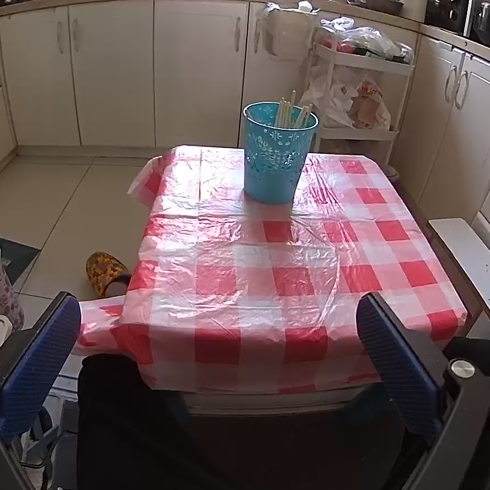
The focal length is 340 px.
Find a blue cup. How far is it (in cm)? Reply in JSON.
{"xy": [278, 160], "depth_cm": 57.2}
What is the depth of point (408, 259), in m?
0.51
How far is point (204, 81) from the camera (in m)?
1.36
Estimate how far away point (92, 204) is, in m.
1.29
